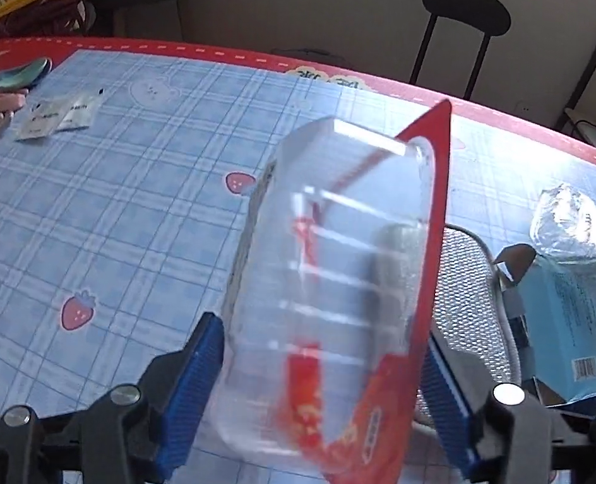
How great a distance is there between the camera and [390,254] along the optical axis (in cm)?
10.8

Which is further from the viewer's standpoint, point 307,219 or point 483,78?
point 483,78

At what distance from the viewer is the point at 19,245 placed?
25.1 cm

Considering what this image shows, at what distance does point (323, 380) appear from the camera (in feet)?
0.33

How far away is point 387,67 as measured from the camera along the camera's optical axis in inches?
45.90

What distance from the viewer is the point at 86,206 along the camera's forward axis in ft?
0.92

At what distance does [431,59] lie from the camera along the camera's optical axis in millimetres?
1126

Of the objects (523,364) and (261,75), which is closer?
(523,364)

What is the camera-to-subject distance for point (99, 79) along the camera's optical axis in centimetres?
39.4

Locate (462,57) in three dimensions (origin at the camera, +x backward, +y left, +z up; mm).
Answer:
(-1106, -544, 612)

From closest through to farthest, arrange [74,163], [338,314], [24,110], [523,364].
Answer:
1. [338,314]
2. [523,364]
3. [74,163]
4. [24,110]

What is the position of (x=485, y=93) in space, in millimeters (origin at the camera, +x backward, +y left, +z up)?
(-1203, -671, 531)

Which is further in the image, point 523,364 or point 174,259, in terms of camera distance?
point 174,259

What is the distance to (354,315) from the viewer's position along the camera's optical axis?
104 mm

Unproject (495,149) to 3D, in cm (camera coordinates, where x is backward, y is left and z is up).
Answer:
(-38.5, -22.0, 10.2)

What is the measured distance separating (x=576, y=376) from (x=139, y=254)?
1.047 ft

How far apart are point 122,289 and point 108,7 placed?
0.84m

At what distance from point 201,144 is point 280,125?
80mm

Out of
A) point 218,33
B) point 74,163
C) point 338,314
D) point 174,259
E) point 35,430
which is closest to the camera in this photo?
point 35,430

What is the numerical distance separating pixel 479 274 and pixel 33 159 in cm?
40.2

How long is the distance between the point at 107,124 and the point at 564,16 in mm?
1372

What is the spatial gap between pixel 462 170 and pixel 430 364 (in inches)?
12.36

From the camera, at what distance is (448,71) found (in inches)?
45.50
